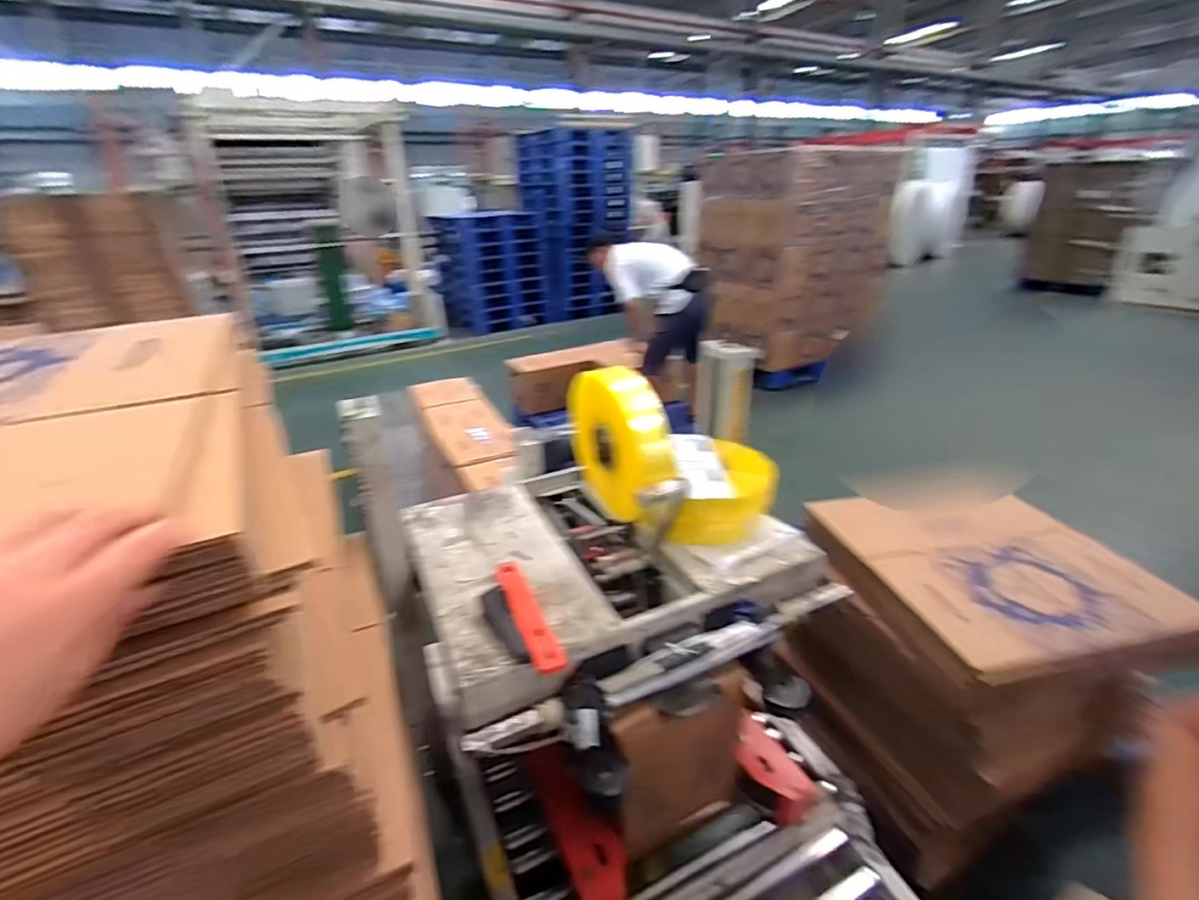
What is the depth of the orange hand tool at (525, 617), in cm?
91.7
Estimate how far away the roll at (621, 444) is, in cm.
96.0
